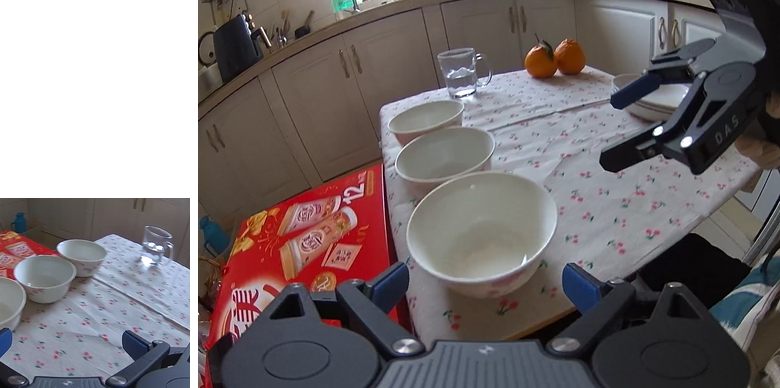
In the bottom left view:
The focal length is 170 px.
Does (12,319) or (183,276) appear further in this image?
(183,276)

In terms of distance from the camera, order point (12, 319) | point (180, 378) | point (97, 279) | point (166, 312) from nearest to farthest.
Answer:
point (180, 378) < point (12, 319) < point (166, 312) < point (97, 279)

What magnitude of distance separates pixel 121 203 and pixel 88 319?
113.0 cm

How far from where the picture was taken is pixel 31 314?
0.902ft

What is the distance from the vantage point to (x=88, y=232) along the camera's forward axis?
1.43 metres

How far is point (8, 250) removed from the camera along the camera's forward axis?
480mm

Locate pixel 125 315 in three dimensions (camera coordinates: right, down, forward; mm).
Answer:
(57, 41, 312)

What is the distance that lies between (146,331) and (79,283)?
17.0 cm

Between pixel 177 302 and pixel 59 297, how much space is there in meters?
0.27

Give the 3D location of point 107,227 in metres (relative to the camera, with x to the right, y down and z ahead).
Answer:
(0.114, -0.525, 1.314)

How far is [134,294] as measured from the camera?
36.5cm

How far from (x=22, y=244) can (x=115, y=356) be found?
46.9 cm

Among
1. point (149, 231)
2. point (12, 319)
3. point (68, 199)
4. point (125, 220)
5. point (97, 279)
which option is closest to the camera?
point (12, 319)

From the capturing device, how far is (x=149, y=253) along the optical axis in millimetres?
467

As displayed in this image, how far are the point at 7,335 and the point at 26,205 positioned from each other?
1920 millimetres

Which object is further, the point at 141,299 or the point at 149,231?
the point at 149,231

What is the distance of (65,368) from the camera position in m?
0.21

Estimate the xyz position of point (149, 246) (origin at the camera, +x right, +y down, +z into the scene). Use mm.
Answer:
(158, -129, 452)

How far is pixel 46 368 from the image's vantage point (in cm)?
20.8

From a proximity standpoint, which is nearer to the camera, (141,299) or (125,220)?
(141,299)

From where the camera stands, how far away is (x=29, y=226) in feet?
5.37

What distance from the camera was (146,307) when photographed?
33.8cm

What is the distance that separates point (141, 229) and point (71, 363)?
116.8 cm
